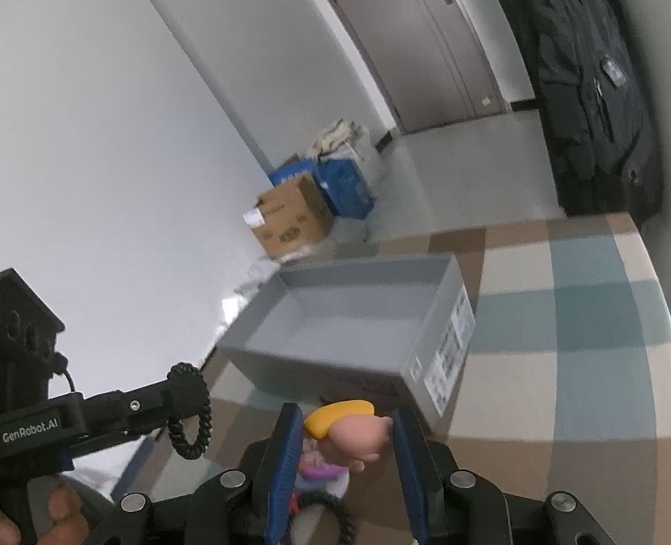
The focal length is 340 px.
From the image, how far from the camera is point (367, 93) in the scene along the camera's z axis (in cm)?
234.2

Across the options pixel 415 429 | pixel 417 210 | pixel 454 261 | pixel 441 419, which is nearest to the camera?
pixel 415 429

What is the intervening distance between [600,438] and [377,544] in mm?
136

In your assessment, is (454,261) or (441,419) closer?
(441,419)

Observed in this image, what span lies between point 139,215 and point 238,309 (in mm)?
495

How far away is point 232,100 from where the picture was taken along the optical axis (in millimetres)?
1375

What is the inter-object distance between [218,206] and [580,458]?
133.0 cm

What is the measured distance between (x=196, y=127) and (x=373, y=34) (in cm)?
165.9

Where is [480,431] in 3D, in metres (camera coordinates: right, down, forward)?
(0.084, 0.090, 0.169)

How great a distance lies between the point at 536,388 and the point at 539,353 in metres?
0.03

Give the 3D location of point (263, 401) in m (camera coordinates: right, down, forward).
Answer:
(-0.065, 0.113, 0.282)

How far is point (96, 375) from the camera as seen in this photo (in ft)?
2.73

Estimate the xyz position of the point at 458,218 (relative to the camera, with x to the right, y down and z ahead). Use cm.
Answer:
(45.6, -21.4, 121.5)

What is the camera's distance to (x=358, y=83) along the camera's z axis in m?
2.26

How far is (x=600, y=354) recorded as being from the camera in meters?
0.16

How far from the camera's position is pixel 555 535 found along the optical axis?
0.144 feet

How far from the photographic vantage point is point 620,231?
0.734ft

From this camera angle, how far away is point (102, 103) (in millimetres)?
887

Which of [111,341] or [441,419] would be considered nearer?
[441,419]

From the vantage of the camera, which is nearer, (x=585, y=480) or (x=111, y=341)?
(x=585, y=480)

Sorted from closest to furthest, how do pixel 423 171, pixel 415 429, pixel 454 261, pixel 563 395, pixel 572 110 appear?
pixel 415 429, pixel 563 395, pixel 454 261, pixel 572 110, pixel 423 171

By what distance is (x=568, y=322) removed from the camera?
0.19m

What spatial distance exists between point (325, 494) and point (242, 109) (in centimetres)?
159.1
